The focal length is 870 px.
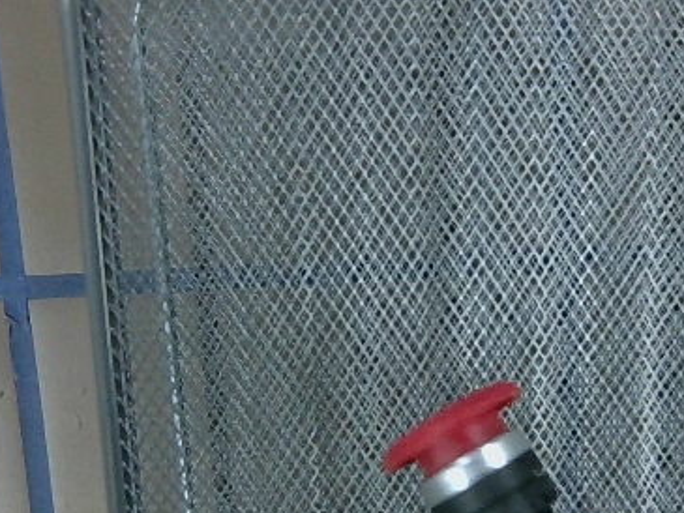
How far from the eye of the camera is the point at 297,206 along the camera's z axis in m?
0.363

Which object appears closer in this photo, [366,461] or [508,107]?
[508,107]

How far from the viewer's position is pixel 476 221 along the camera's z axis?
0.354m

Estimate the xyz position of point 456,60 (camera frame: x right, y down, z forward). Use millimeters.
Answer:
(45, -77, 345)

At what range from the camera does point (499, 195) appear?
352mm

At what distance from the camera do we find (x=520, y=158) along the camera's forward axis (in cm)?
34.9

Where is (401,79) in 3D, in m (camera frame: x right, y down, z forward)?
(0.024, -0.070, 0.348)

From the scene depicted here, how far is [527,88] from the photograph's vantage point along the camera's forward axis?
1.131 feet

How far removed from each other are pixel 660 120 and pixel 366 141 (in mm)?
120

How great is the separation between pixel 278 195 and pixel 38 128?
102 millimetres

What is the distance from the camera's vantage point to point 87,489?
15.43 inches

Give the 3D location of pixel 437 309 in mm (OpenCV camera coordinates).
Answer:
(40, 22, 360)

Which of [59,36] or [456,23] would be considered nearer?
[456,23]

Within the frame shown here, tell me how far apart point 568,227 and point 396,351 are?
0.089 m

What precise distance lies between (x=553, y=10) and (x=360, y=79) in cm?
8.0

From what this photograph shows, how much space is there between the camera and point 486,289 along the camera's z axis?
358 mm

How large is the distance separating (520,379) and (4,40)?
251mm

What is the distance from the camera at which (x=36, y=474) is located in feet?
1.281

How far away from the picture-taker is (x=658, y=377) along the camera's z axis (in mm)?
359

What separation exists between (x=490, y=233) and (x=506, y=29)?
80mm
